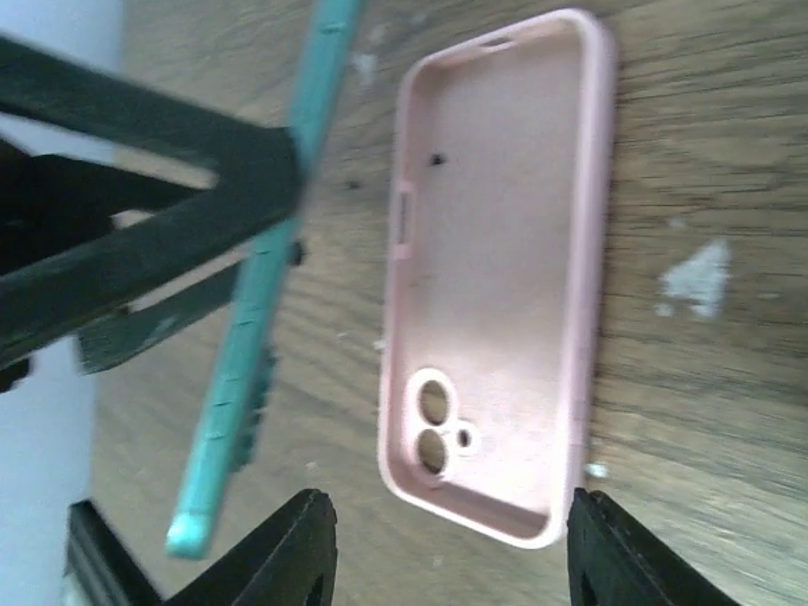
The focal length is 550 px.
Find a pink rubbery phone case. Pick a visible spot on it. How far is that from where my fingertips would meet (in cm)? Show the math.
Where the fingertips would meet: pixel (452, 523), depth ~ 9.5 cm
Pink rubbery phone case: pixel (506, 112), depth ~ 17.5 cm
Forward = object depth - fingertip depth = 17.5 - 9.5 = 8.0 cm
Right of the fingertips ~ 1.9 cm
Down from the fingertips ~ -10.4 cm
Straight-line distance = sqrt(forward**2 + right**2 + down**2) = sqrt(8.0**2 + 1.9**2 + (-10.4)**2) = 13.3 cm
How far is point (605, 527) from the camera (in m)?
0.076
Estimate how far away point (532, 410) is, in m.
0.166
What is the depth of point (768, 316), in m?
0.123
